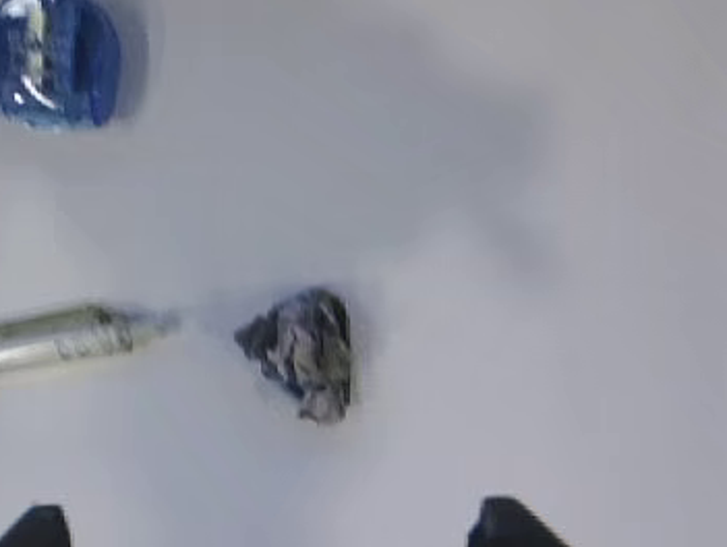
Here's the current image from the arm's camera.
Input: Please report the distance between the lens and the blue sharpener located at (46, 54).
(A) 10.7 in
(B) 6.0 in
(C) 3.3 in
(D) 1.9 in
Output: A
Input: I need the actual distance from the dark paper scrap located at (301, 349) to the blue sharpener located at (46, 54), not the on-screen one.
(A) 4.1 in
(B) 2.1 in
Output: A
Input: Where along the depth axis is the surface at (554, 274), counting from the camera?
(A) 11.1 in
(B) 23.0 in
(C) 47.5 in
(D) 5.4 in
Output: A
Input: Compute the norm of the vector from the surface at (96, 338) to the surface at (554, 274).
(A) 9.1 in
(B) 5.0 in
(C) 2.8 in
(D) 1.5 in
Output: B
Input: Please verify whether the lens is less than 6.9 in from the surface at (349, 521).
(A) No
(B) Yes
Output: A
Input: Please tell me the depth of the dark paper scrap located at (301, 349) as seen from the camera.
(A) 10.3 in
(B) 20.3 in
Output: A
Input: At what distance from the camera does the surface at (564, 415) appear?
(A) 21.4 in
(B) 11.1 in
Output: B
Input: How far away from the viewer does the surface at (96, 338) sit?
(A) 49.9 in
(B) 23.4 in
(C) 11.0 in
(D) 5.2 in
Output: C
